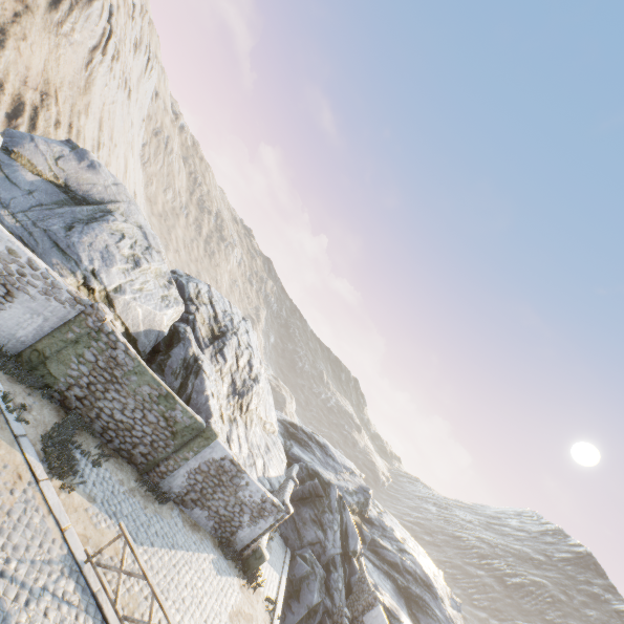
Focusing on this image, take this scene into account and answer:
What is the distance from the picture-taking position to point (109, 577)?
8.80 meters

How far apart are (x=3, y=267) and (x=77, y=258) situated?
2.37 m

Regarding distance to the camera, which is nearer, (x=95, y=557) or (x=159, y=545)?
(x=95, y=557)

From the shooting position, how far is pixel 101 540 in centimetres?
934

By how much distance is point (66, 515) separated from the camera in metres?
8.82

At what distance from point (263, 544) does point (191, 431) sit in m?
7.93

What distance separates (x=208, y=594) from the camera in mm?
11919

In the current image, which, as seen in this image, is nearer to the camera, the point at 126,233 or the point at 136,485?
the point at 136,485

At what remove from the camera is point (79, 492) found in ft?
32.1

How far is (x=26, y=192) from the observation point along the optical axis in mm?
11967

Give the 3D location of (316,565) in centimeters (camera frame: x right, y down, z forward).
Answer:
(23, 1631, 2117)

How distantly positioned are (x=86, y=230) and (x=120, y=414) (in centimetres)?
719

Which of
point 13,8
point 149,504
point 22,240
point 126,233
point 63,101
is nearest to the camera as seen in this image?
point 22,240

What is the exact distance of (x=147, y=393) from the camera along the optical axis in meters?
12.5

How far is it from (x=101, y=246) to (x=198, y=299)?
8.80 m

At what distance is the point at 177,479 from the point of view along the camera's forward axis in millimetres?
13668

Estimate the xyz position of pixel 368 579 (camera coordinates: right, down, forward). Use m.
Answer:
(3.94, 18.82, 23.22)

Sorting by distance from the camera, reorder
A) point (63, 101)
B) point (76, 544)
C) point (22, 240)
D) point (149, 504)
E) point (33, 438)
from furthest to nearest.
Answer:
1. point (63, 101)
2. point (149, 504)
3. point (22, 240)
4. point (33, 438)
5. point (76, 544)

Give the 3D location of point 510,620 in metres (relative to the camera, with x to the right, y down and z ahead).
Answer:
(46.30, 72.38, 77.78)

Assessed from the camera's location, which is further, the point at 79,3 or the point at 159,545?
the point at 79,3

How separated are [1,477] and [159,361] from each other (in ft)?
24.8

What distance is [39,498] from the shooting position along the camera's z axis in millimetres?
8509

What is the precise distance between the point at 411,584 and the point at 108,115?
53.4m
